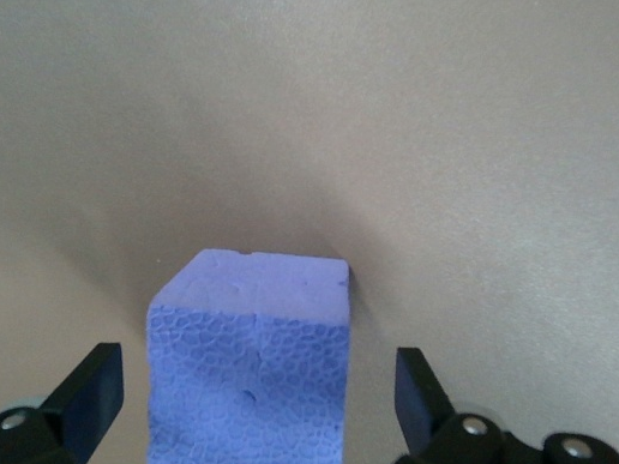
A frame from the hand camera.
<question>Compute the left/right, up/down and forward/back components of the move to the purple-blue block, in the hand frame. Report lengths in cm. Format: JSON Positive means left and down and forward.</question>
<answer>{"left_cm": 0.0, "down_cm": -2.9, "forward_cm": -3.6}</answer>
